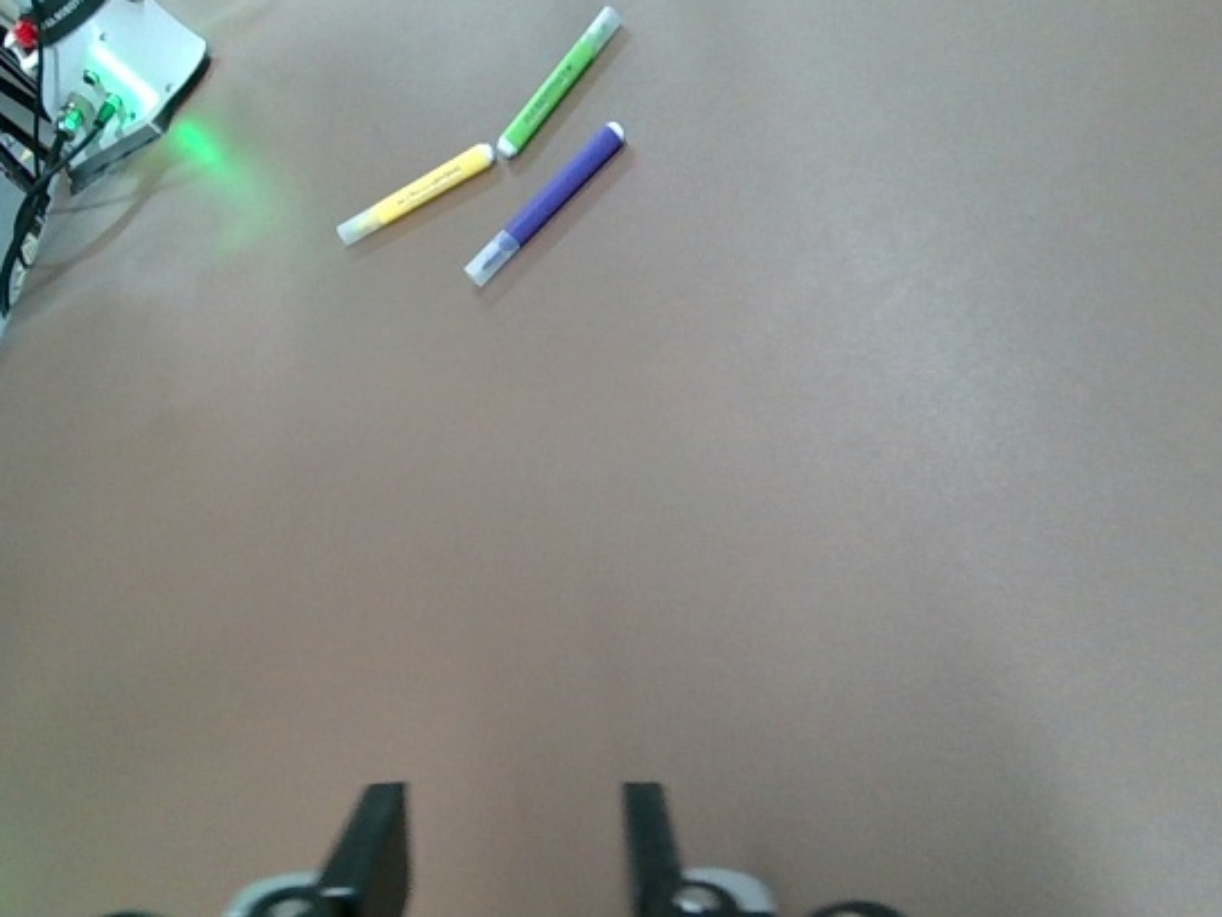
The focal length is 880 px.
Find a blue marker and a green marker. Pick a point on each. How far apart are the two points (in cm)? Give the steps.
Blue marker: pixel (606, 143), depth: about 53.6 cm
Green marker: pixel (522, 129), depth: about 59.1 cm
Offset in the image plane: about 6.3 cm
Depth offset = 59.1 - 53.6 = 5.5 cm
Distance = sqrt(offset in the image plane^2 + depth offset^2) = sqrt(6.3^2 + 5.5^2) = 8.4 cm
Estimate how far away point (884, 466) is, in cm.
35.1
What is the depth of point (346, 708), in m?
0.426
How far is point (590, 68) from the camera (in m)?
0.609
